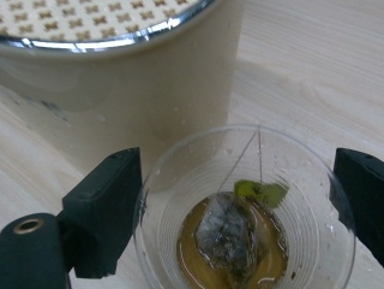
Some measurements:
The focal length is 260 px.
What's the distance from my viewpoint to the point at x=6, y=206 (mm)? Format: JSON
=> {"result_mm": 201}
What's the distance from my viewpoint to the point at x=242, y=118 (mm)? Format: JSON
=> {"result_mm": 223}
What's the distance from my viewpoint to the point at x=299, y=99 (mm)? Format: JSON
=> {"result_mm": 230}
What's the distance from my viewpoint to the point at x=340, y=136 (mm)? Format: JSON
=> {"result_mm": 206}
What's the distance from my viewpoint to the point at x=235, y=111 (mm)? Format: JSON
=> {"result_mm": 227}
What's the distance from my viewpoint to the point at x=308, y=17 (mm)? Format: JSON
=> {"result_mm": 297}
